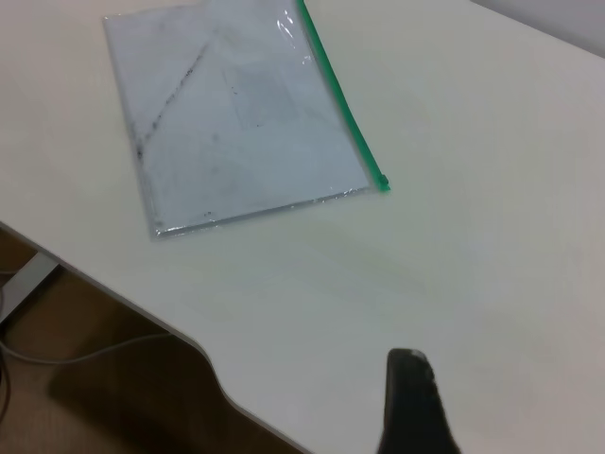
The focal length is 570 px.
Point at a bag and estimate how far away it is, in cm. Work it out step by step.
Pixel: (236, 113)
Edge pixels: (128, 128), (339, 85)
Size in pixels = √((339 − 128)² + (128 − 85)²) = 215 px
Actual size ≈ 23.6 cm
Depth = focal length × actual size / size in pixels = 570 × 23.6 / 215 = 62.6 cm
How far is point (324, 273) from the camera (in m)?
0.525
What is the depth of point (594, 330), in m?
0.513
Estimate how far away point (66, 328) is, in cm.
132.1
